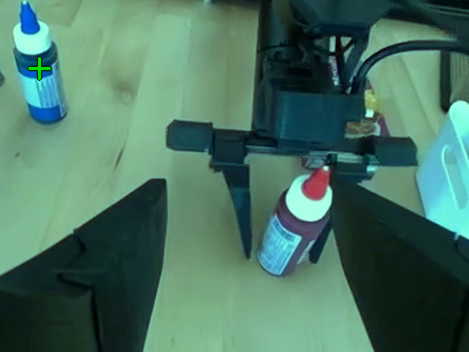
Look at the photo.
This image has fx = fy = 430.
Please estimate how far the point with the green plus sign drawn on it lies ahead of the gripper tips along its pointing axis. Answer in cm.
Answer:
25.4 cm
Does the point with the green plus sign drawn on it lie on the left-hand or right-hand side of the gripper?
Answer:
left
